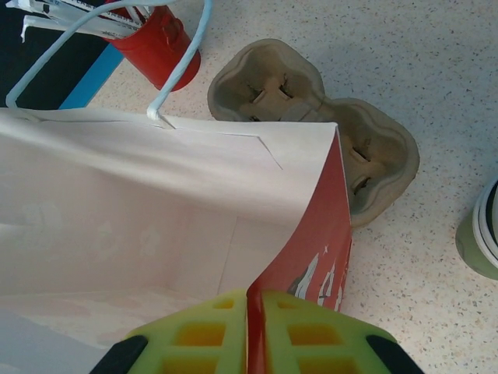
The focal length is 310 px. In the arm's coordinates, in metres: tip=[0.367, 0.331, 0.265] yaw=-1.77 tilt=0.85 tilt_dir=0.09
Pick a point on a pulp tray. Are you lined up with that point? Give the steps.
Pulp tray: pixel (312, 105)
Where the gripper would land if it went straight down: (329, 299)
Offset right in the image ≈ 0.009 m (measured in the arm's xy plane; from this camera angle, the point appears left of the landing spot)
Offset up in the image ≈ 0.172 m
Image right, in the arm's axes = (cos(yaw), sin(yaw)) = (cos(-1.77), sin(-1.77)) = (-0.198, -0.980)
Image up, in the arm's axes = (-sin(yaw), cos(yaw)) = (0.980, -0.198)
Move = offset right × image right + offset up × image up = 0.009 × (-0.198, -0.980) + 0.172 × (0.980, -0.198) = (0.167, -0.043) m
Goal = tip + move = (0.367, 0.331) + (0.167, -0.043) = (0.534, 0.288) m
Distance to move = √(0.167² + (-0.043)²) = 0.172 m
Lined up (within 0.02 m)? 0.172 ≥ 0.02, so no
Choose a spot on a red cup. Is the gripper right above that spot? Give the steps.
Red cup: pixel (159, 46)
Where the gripper would land if it went straight down: (329, 299)
Offset right in the image ≈ -0.178 m
Offset up in the image ≈ 0.312 m
Image right, in the arm's axes = (cos(yaw), sin(yaw)) = (cos(-1.77), sin(-1.77)) = (-0.198, -0.980)
Image up, in the arm's axes = (-sin(yaw), cos(yaw)) = (0.980, -0.198)
Move = offset right × image right + offset up × image up = -0.178 × (-0.198, -0.980) + 0.312 × (0.980, -0.198) = (0.341, 0.113) m
Goal = tip + move = (0.367, 0.331) + (0.341, 0.113) = (0.708, 0.444) m
Distance to move = √(0.341² + 0.113²) = 0.359 m
Lined up (within 0.02 m)? 0.359 ≥ 0.02, so no
